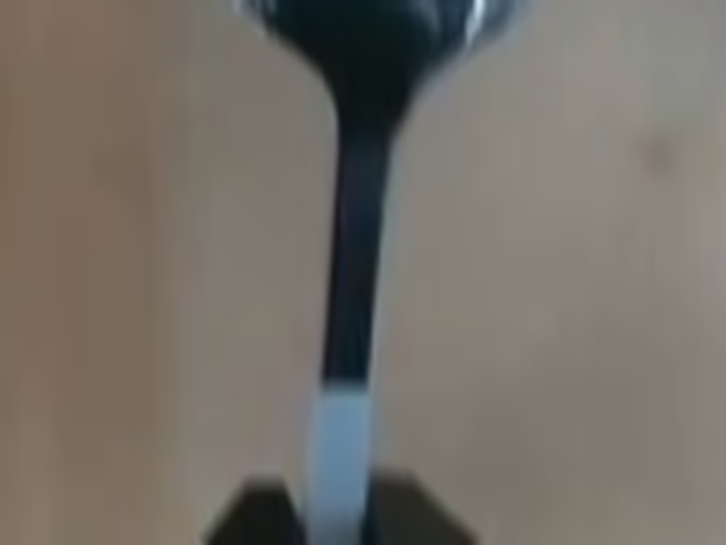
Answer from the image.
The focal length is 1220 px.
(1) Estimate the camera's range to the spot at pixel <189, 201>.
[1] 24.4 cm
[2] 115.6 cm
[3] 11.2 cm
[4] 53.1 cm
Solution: [3]
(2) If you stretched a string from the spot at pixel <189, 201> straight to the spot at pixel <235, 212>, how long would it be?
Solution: 0.4 cm
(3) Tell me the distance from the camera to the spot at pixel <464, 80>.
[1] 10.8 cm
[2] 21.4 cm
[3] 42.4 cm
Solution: [1]
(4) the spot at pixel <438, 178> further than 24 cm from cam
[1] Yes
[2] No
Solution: [2]
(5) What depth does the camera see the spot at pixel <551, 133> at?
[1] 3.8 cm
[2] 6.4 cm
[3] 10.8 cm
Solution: [3]
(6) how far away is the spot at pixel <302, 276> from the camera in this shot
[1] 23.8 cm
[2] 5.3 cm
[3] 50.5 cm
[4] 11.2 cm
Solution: [4]
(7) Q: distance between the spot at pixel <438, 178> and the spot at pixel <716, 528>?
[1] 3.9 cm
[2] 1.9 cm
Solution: [1]
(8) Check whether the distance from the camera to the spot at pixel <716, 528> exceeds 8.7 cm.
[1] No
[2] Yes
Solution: [2]
